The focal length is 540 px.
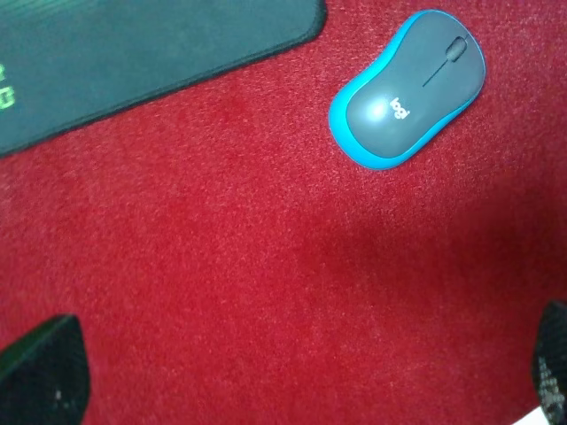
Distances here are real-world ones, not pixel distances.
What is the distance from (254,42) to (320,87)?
0.045 m

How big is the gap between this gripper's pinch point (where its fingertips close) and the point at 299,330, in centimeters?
21.0

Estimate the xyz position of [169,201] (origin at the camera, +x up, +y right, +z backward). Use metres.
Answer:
(0.008, -0.069, -0.309)

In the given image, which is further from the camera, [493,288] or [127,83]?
[493,288]

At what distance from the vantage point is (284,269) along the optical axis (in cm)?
32.3

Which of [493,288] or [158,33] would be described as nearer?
[158,33]

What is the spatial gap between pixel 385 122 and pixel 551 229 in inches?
5.50

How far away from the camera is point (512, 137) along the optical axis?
1.075 feet

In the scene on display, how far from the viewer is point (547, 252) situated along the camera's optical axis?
1.120 feet

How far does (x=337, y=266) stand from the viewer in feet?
1.071

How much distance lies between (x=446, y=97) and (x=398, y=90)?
27 mm

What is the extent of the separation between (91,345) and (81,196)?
87 mm

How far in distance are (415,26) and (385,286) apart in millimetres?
151

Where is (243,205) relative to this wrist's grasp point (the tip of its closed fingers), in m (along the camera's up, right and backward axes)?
(0.036, -0.031, -0.190)

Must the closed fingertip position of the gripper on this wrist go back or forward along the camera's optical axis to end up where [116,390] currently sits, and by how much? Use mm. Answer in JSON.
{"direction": "back", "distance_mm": 34}

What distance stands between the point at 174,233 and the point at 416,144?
146 millimetres

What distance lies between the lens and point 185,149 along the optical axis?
0.306m

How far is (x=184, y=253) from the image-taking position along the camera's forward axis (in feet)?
1.030

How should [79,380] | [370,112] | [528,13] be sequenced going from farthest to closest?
[528,13]
[370,112]
[79,380]

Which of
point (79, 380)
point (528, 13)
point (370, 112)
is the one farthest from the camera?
point (528, 13)

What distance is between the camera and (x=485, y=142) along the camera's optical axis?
32.6 centimetres

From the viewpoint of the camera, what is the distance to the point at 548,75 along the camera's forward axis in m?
0.325

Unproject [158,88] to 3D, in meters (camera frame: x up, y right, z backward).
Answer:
(0.070, -0.073, -0.298)

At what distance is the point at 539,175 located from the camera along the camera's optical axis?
13.12 inches

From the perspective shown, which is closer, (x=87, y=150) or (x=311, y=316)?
(x=87, y=150)

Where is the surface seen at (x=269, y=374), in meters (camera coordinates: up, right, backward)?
(-0.098, -0.012, -0.331)

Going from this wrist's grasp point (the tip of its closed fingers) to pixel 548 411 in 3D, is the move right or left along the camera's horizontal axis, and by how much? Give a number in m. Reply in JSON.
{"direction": "right", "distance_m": 0.046}
